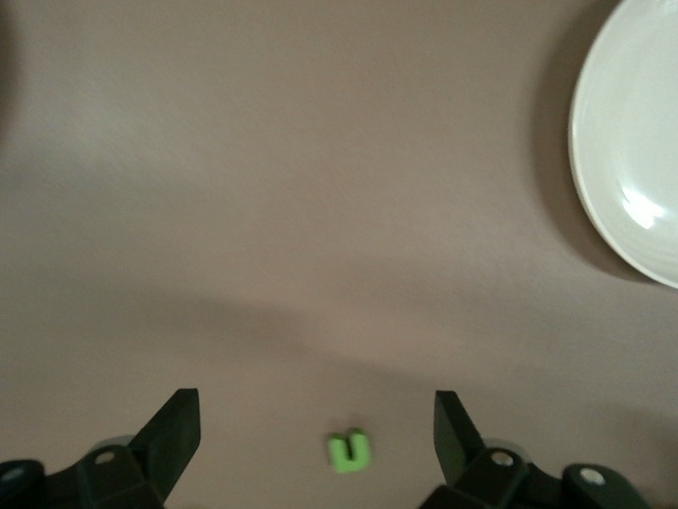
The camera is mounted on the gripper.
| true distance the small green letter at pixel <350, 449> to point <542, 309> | 16 centimeters. |
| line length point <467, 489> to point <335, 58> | 23 centimeters. |
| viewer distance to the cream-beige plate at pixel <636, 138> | 24 centimeters. |
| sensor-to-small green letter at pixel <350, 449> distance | 27 centimeters. |
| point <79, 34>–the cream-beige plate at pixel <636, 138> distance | 33 centimeters. |
